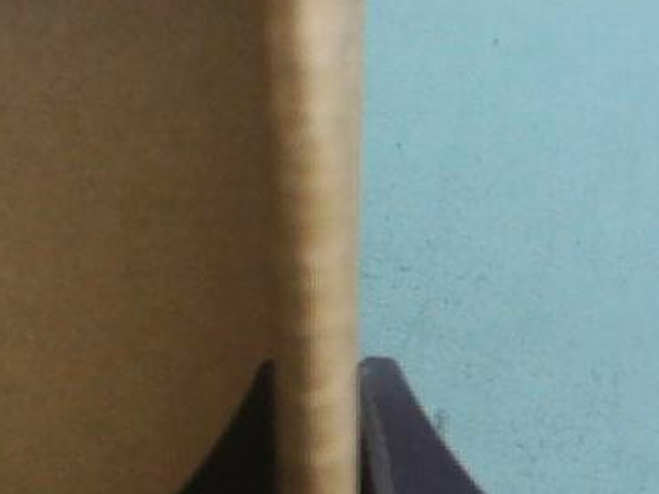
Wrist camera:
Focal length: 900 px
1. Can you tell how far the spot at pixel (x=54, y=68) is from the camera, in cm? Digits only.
15
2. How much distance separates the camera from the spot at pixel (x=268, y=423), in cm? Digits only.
10
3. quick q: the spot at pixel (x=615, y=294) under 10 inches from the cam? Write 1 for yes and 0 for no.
0
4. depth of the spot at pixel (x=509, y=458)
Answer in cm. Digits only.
44
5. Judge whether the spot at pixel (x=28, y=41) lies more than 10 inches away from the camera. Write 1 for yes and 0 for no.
0
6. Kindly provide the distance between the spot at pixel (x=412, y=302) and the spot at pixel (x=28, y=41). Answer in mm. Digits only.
328
